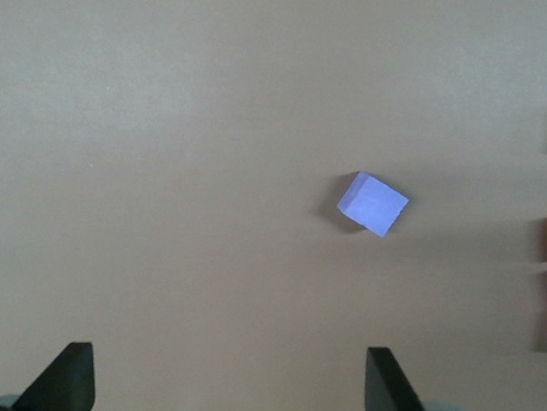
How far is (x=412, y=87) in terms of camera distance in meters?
0.62

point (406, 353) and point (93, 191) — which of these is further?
point (406, 353)

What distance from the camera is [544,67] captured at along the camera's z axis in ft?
2.04

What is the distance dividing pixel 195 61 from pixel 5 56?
0.25 metres

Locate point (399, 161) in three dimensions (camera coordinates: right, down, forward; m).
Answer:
(0.172, -0.060, 0.637)

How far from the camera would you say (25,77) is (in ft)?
1.98

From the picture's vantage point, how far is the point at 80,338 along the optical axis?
0.67 metres

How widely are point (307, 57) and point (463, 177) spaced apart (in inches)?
10.63

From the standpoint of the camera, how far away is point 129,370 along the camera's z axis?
680mm

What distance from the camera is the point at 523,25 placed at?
611 millimetres

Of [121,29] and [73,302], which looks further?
[73,302]

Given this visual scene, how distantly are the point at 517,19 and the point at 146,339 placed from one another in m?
0.68

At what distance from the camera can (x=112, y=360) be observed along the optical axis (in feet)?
2.22

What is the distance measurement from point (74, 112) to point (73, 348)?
1.758 ft

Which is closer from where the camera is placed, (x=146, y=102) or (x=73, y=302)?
(x=146, y=102)

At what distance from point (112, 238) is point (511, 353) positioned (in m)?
0.60

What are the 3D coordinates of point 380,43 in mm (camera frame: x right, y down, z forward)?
(141, -214, 610)

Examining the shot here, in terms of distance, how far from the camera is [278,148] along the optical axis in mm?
629

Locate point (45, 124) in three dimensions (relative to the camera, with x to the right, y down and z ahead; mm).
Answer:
(-309, -110, 615)

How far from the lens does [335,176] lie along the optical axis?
63.8 centimetres

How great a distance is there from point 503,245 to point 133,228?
0.52m
